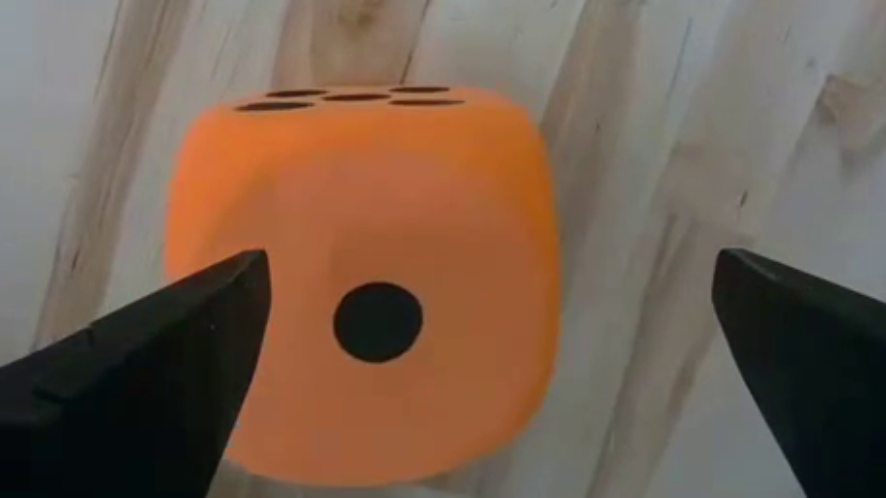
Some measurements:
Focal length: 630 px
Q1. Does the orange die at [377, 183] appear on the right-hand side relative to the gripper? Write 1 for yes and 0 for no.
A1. 0

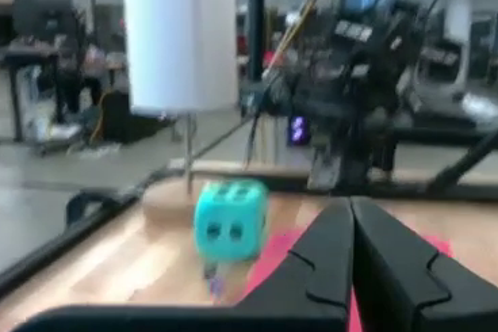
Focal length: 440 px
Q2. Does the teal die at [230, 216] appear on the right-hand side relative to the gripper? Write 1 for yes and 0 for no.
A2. 0

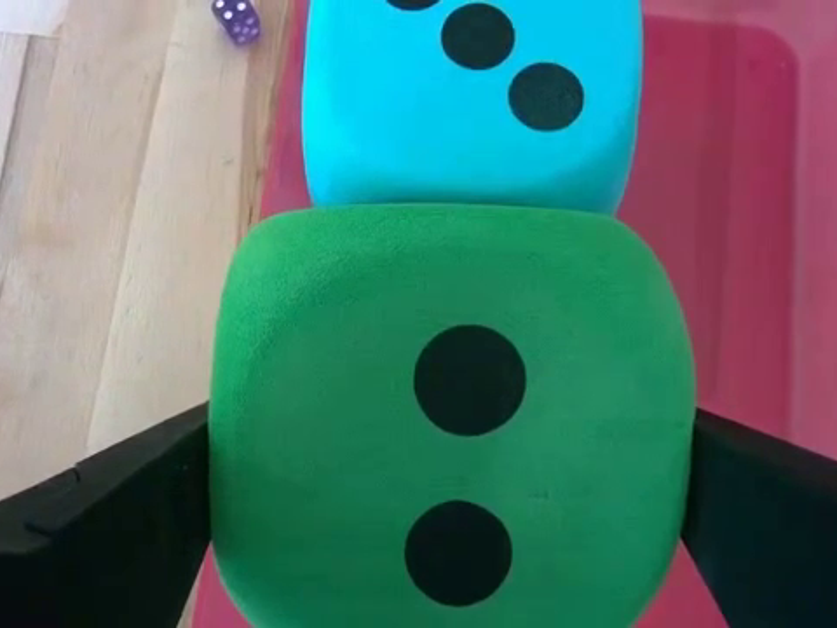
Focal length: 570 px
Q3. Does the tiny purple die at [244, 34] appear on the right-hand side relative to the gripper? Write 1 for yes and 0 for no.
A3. 0

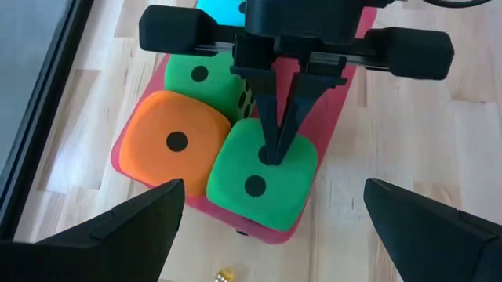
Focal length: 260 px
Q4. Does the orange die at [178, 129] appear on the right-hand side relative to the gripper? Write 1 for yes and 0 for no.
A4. 0

